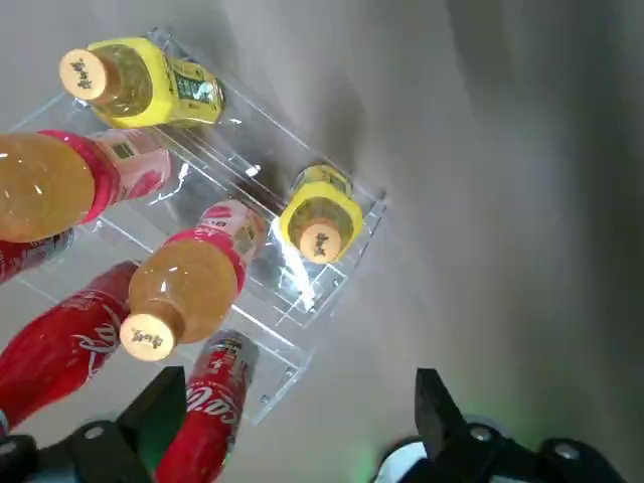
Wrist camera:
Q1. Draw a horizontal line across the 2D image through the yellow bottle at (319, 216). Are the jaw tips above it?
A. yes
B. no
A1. B

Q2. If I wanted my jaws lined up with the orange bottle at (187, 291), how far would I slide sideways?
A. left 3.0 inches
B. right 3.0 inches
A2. A

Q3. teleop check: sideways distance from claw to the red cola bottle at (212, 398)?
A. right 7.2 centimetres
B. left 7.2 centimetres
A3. B

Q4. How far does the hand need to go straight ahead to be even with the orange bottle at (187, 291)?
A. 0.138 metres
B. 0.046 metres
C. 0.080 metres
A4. C

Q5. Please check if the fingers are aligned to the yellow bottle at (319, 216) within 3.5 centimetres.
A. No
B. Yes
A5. A

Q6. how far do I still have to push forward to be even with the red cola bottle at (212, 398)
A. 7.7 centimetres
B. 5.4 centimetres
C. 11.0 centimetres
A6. C

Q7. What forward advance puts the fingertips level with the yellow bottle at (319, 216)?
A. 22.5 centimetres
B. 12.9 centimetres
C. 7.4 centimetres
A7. B

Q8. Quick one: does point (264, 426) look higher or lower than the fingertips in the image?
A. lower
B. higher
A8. A

